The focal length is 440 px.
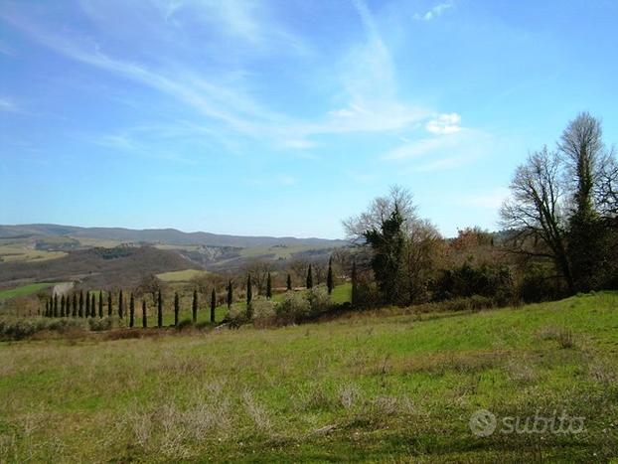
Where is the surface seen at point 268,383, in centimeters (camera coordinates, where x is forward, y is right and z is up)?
(1497, -137, -514)

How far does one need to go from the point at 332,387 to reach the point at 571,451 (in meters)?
7.92

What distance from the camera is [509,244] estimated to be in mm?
41594

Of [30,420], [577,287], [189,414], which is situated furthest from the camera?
[577,287]

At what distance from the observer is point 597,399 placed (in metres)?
7.91

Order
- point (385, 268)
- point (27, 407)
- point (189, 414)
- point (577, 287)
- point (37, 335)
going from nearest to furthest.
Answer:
1. point (189, 414)
2. point (27, 407)
3. point (577, 287)
4. point (385, 268)
5. point (37, 335)

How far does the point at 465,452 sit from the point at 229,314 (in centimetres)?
5584

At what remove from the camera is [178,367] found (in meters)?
19.6

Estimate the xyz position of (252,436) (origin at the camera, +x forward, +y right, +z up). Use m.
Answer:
(8.97, -1.15, -4.18)

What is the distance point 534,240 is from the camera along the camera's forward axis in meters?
42.1

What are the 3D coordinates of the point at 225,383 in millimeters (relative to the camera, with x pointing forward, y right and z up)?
(15266, -2915, -5244)

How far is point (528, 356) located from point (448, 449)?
8.79 metres

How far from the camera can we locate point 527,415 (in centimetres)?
756

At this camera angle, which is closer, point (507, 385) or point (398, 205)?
point (507, 385)

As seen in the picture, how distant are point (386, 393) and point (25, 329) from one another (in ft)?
237

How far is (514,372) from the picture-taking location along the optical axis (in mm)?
11289

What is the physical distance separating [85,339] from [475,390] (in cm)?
5073

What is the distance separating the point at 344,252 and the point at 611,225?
1146 inches

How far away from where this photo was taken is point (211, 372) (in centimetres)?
1817

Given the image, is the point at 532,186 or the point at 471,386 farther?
the point at 532,186

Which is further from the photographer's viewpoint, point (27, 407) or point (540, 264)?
point (540, 264)

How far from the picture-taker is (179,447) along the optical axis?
344 inches

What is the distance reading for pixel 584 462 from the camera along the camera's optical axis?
5418 mm
